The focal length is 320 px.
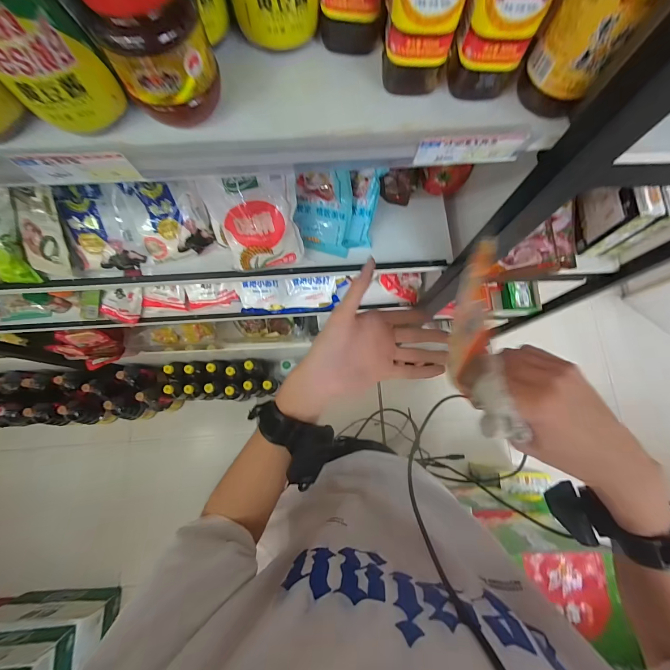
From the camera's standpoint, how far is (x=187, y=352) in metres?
1.366

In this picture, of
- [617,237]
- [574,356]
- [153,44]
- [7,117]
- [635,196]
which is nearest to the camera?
[153,44]

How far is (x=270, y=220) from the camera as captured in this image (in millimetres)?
511

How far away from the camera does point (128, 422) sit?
1.526 m

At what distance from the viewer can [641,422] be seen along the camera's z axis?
156.8cm

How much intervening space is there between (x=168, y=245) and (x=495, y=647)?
0.648 m

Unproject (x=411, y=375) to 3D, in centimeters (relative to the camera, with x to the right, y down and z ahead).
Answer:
(8.9, 4.7, 37.3)

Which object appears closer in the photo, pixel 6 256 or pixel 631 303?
pixel 6 256

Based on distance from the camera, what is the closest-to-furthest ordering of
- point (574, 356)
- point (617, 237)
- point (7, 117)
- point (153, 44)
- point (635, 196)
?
1. point (153, 44)
2. point (7, 117)
3. point (635, 196)
4. point (617, 237)
5. point (574, 356)

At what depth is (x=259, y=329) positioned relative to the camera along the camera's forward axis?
1172mm

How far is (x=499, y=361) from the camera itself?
0.265 meters

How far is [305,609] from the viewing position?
25.1 cm

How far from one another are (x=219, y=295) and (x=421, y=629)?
73.3cm

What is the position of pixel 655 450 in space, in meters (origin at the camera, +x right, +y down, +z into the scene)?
(1.549, 0.557, 1.543)

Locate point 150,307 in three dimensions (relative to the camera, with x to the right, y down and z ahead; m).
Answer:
(-0.471, -0.070, 0.816)

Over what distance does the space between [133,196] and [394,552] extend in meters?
0.611

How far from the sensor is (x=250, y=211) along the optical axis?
494 mm

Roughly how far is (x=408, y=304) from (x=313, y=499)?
543 millimetres

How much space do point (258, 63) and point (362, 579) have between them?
521 millimetres

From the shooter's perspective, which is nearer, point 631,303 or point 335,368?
point 335,368

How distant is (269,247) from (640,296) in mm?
2072

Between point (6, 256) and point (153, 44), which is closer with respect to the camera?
point (153, 44)

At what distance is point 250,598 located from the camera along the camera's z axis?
262mm
